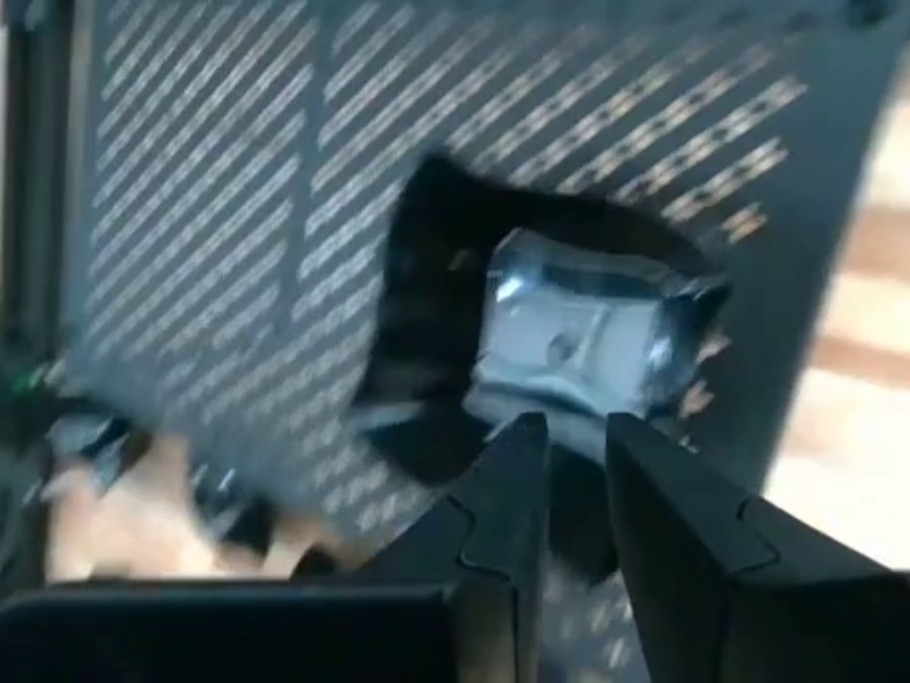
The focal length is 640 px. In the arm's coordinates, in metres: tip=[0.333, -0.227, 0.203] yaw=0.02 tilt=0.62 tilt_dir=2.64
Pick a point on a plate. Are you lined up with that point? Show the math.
Plate: pixel (559, 346)
Going straight down, the gripper lands at: (704, 382)
Gap right in the image: about -0.034 m
Gap up in the image: about 0.009 m
Image right, in the arm's axes = (cos(yaw), sin(yaw)) = (cos(0.02), sin(0.02)) = (1.000, 0.020)
Image up, in the arm's axes = (-sin(yaw), cos(yaw)) = (-0.020, 1.000)
Move = gap right * image right + gap up * image up = -0.034 * (1.000, 0.020) + 0.009 * (-0.020, 1.000) = (-0.034, 0.008) m
Goal = tip + move = (0.333, -0.227) + (-0.034, 0.008) = (0.299, -0.219) m
Length of the move = sqrt((-0.034)^2 + 0.008^2) = 0.035 m
Lined up (within 0.02 m)? 0.035 >= 0.02, so no
